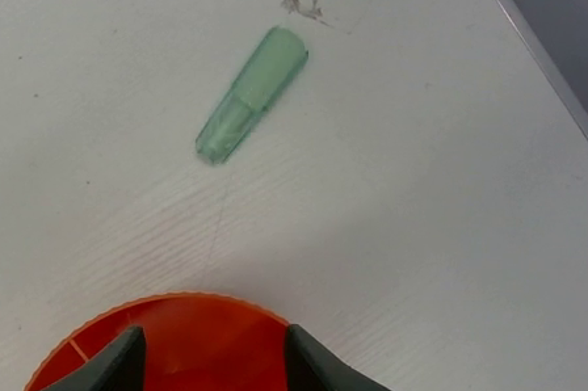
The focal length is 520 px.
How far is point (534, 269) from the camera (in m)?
0.300
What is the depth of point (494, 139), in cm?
30.1
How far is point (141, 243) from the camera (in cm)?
29.8
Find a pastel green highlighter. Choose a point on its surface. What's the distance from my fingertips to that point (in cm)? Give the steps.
Where the fingertips would meet: at (214, 328), depth ≈ 14.9 cm
Pastel green highlighter: at (280, 55), depth ≈ 29.9 cm
Forward = object depth − fingertip depth = 29.9 − 14.9 = 15.0 cm
Right of the fingertips ≈ 3.7 cm
Down from the fingertips ≈ -14.1 cm
Distance = √(forward² + right² + down²) = √(15.0² + 3.7² + (-14.1)²) = 20.9 cm
